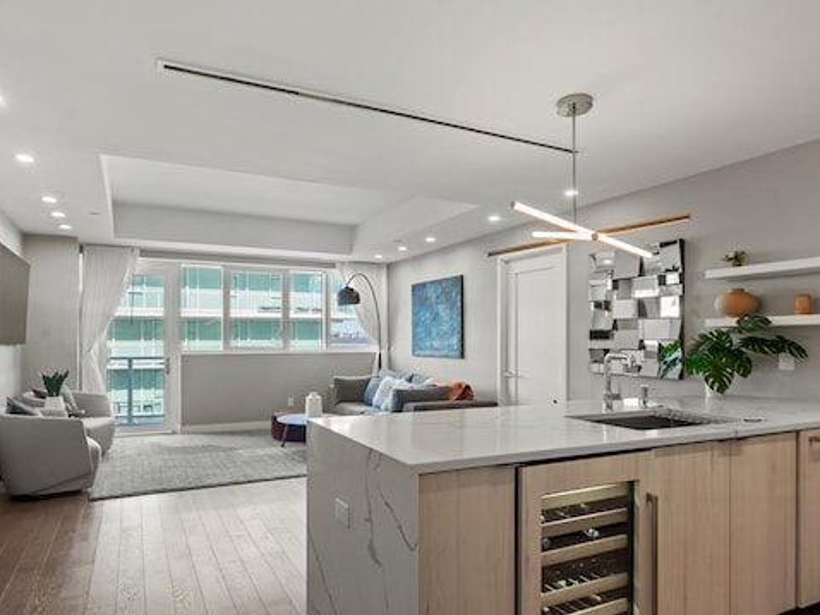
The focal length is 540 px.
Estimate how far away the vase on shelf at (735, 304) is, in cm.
328.9
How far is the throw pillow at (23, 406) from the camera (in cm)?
443.0
